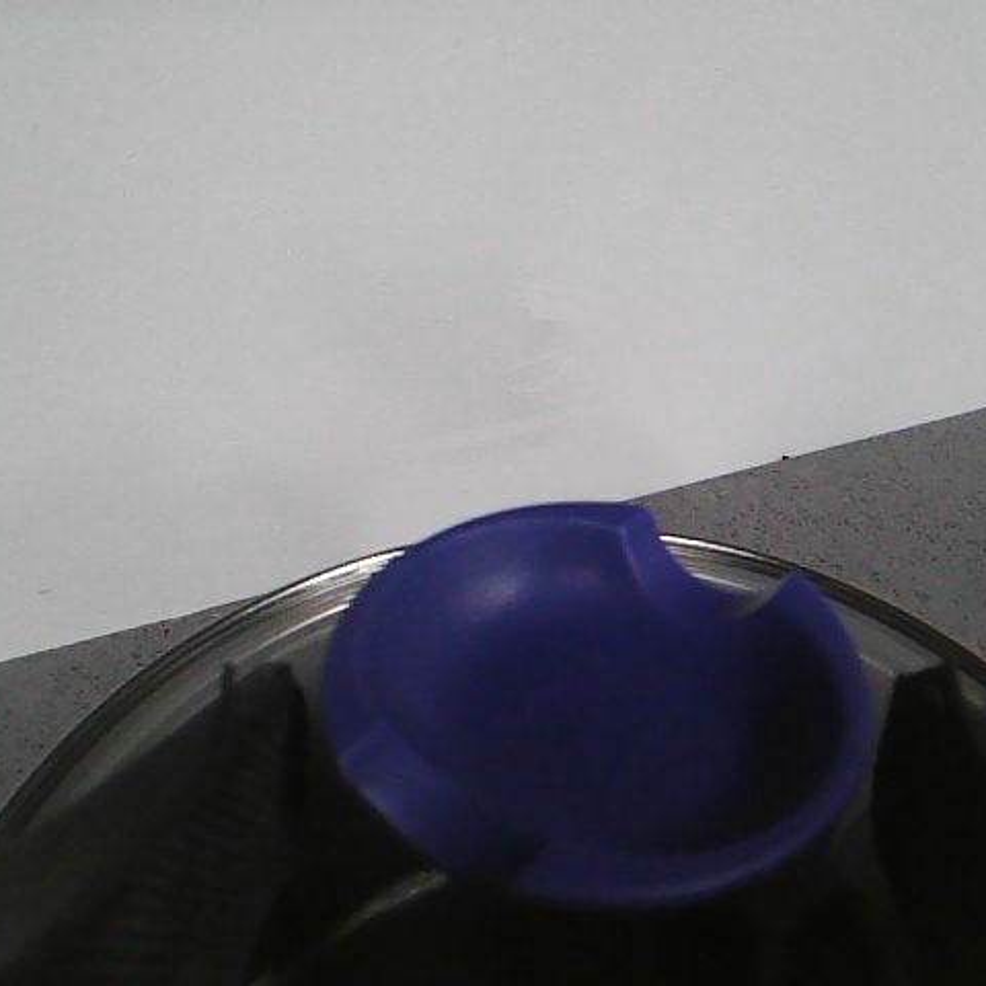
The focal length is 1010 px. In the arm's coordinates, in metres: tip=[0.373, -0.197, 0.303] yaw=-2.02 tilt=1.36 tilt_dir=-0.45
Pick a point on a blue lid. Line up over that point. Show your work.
Blue lid: at (584, 724)
Going straight down, the gripper lands at: (597, 740)
Error right in the image ≈ -0.002 m
Error up in the image ≈ 0.002 m
Image right, in the arm's axes = (cos(yaw), sin(yaw)) = (cos(-2.02), sin(-2.02)) = (-0.434, -0.901)
Image up, in the arm's axes = (-sin(yaw), cos(yaw)) = (0.901, -0.434)
Move = error right * image right + error up * image up = -0.002 * (-0.434, -0.901) + 0.002 * (0.901, -0.434) = (0.003, 0.001) m
New position = tip + move = (0.373, -0.197) + (0.003, 0.001) = (0.376, -0.196) m
Length of the move = sqrt(0.003^2 + 0.001^2) = 0.003 m
Lined up before moving (within 0.02 m)? 0.003 < 0.02, so yes
